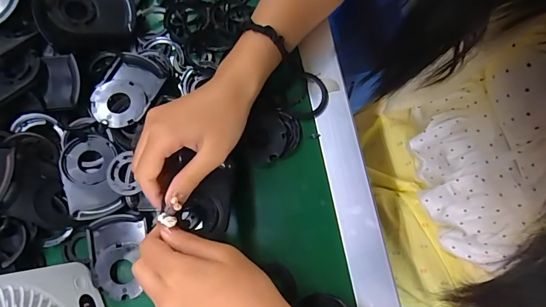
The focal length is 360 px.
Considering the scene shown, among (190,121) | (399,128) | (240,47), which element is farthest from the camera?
(399,128)

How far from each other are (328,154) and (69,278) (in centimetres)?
27.1

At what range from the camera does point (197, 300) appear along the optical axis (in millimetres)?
241

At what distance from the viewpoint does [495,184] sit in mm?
404

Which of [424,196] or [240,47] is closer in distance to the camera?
[240,47]

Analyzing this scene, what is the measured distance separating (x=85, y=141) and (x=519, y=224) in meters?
0.480

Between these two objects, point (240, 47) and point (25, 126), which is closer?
point (240, 47)

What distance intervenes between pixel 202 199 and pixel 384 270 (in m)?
0.179

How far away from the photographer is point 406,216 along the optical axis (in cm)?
46.7

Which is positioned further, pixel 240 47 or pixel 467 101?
pixel 467 101

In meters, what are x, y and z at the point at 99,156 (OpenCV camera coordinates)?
(-0.181, 0.003, 0.371)

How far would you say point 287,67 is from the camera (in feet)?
1.268

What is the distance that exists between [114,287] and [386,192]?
364 millimetres

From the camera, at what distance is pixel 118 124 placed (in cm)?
35.5

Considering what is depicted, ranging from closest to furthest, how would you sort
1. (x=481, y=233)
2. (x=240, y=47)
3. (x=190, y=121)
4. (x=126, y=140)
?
(x=190, y=121) → (x=240, y=47) → (x=126, y=140) → (x=481, y=233)

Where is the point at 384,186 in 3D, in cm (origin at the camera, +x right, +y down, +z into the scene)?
(16.4, 4.8, 52.0)

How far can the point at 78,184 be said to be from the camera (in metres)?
0.354

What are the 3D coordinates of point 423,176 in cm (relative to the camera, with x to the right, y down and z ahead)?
(20.3, 3.1, 48.0)

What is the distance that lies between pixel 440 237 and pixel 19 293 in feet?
1.444

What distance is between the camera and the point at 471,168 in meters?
0.418

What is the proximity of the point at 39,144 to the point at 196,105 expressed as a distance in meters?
0.190

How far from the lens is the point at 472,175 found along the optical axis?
1.363 ft

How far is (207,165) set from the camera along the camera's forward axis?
298 mm
